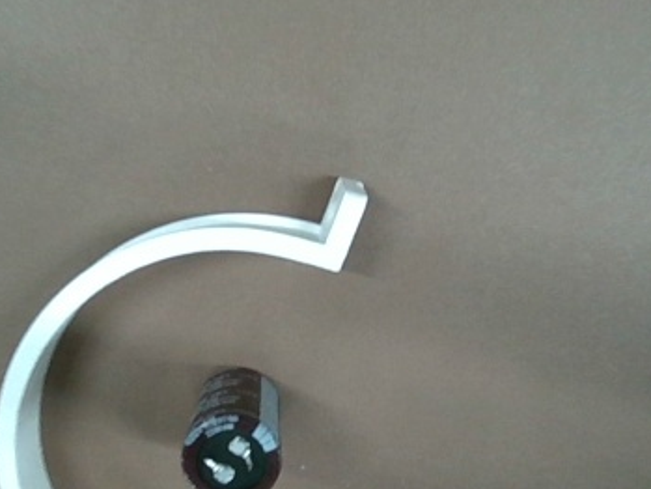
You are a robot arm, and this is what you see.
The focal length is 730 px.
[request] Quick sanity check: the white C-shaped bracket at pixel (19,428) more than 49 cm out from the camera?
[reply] No.
